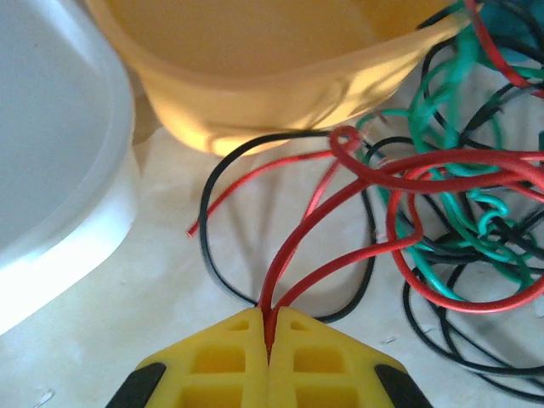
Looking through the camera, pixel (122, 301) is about 14 centimeters away.
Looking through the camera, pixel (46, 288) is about 11 centimeters away.
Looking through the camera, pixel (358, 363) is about 6 centimeters away.
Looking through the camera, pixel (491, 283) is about 16 centimeters away.
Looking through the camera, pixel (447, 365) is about 14 centimeters away.
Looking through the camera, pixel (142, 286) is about 14 centimeters away.
